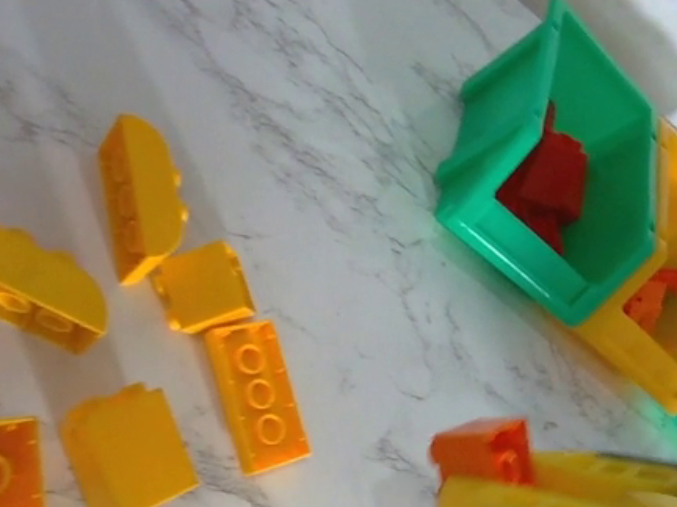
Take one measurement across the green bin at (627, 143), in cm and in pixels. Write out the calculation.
Actual size: about 17.1 cm
Edges: (470, 79), (647, 256)
Size in the image = sqrt((647 - 470)^2 + (256 - 79)^2) = 250 px
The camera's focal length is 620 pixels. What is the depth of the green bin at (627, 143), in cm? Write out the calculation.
Distance = focal length * actual size / size in the image = 620 * 17.1 / 250 = 42.4 cm
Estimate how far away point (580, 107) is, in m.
0.447
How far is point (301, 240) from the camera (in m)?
0.323
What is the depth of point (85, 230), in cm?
25.8
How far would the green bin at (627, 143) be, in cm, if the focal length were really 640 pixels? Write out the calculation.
Distance = focal length * actual size / size in the image = 640 * 17.1 / 250 = 43.8 cm
